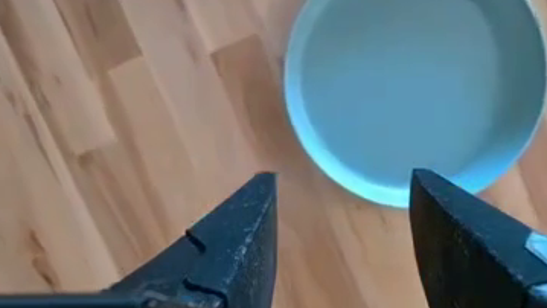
the pale blue-grey plate at pixel 418,58 distance along gripper axis ... 26.1 cm
the pale blue-grey plate at pixel 418,58 horizontal side vs hand ... right
